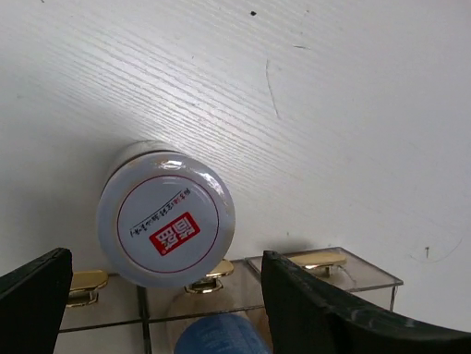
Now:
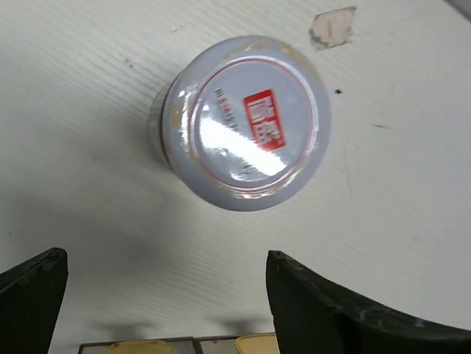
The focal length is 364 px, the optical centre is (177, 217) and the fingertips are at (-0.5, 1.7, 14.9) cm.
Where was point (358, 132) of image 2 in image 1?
[279, 54]
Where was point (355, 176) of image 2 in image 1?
[280, 99]
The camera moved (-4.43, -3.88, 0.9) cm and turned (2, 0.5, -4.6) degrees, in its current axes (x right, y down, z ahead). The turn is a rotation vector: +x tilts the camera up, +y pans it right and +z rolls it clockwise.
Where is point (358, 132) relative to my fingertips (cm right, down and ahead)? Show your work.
Same point in image 1: (279, 54)
Lens distortion: small
Corrected for the turn = (279, 54) rotated by (-2, -0.5, 4.6) degrees = (286, 78)
Disparity in x = 286 − 358 = -72 px
Pixels from centre = 286 − 177 = 109 px
Depth = (focal length × move right − pixels from centre × move ahead) ÷ disparity = (364 × (-4.43) − 109 × 0.9) ÷ (-72) = (-1612.52 − 98.1) ÷ (-72) = -1710.62 ÷ (-72) = 23.8 cm
Right of the camera ≈ 12.0 cm
Down from the camera ≈ -5.6 cm
Offset = (right, down, depth) − fingertips = (12.0, -5.6, 23.8) − (-0.5, 1.7, 14.9) = (12.5, -7.3, 8.9) cm
Is that point where the fingertips would close? no
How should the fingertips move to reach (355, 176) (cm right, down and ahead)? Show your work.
Same point in image 1: (280, 99)
Lens distortion: small
Corrected for the turn = (280, 99) rotated by (-2, -0.5, 4.6) degrees = (284, 122)
Disparity in x = 284 − 355 = -71 px
Pixels from centre = 284 − 177 = 107 px
Depth = (focal length × move right − pixels from centre × move ahead) ÷ disparity = (364 × (-4.43) − 107 × 0.9) ÷ (-71) = (-1612.52 − 96.3) ÷ (-71) = -1708.82 ÷ (-71) = 24.1 cm
Right of the camera = (x − centre x) × depth ÷ focal length = (355 − 177) × 24.1 ÷ 364 = 11.8 cm
Down from the camera = (y − centre y) × depth ÷ focal length = (176 − 217) × 24.1 ÷ 364 = -2.7 cm
Offset = (right, down, depth) − fingertips = (11.8, -2.7, 24.1) − (-0.5, 1.7, 14.9) = (12.3, -4.4, 9.2) cm
Is that point where the fingertips would close? no
